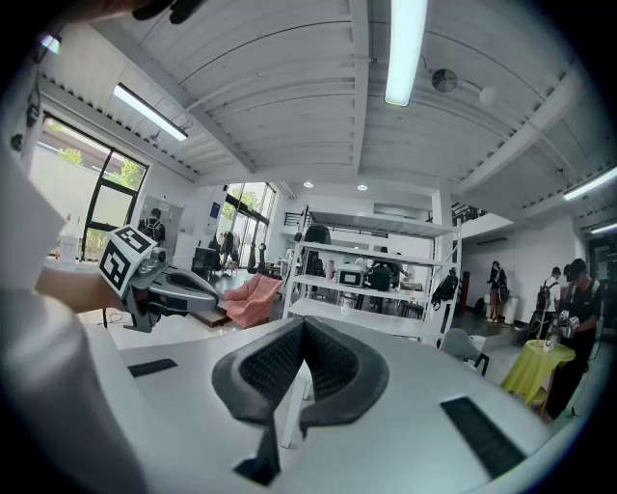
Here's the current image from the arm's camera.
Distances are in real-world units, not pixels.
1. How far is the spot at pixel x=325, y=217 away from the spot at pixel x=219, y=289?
about 2.924 meters
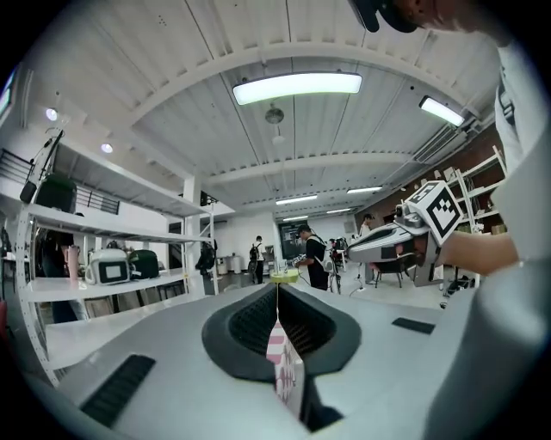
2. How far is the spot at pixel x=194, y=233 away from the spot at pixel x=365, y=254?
about 2.375 meters
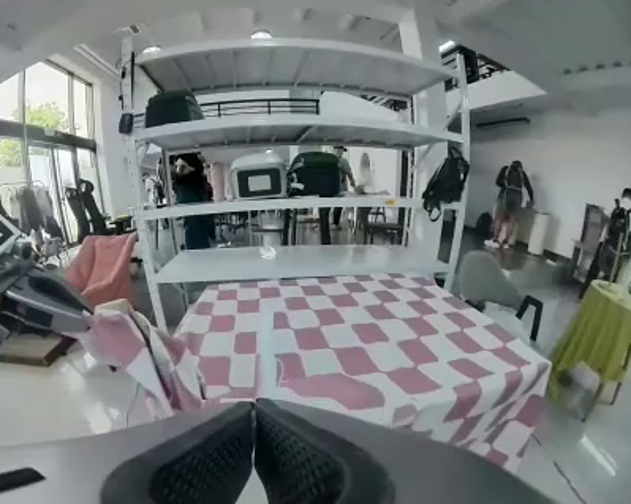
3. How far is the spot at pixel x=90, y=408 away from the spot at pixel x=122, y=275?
about 0.923 meters
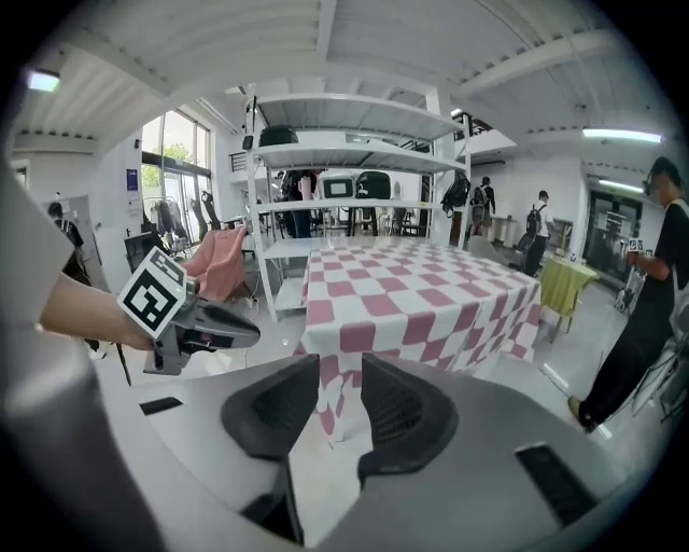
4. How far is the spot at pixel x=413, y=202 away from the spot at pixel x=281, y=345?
about 1.625 meters
